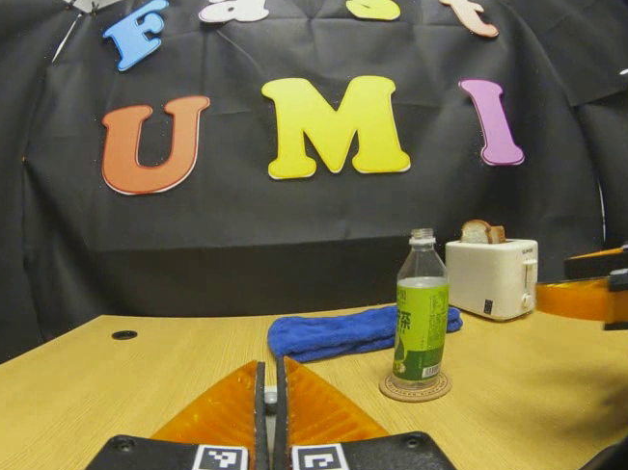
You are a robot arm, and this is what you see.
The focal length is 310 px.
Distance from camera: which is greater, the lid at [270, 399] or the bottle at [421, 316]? The bottle is further away.
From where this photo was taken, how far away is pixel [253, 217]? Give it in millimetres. That's 675 millimetres.
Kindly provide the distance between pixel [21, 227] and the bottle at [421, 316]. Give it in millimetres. roughly 948 millimetres
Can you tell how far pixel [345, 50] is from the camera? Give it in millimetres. Maybe 716 millimetres.
